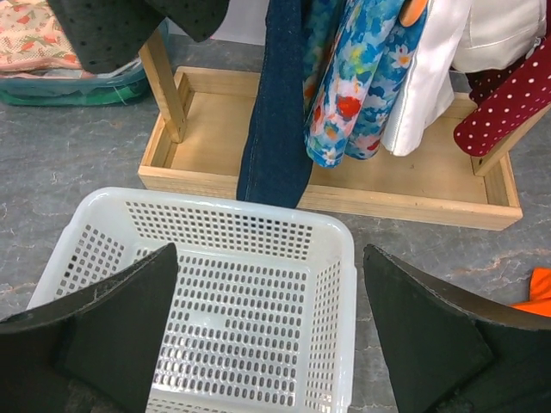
How big is the gap between the gripper tips and the white garment at (417, 107) in cm? Answer: around 19.7 cm
How far must the jaws travel forward to reach the level of the grey dotted cloth at (106, 30) in cm? Answer: around 25.5 cm
From the wrist camera view, is the grey dotted cloth at (106, 30) on the gripper's left side? (Y/N) Answer: Y
Tell the distance of the fingers tips to the denim at (276, 163). Give it in cm. Answer: around 18.6 cm
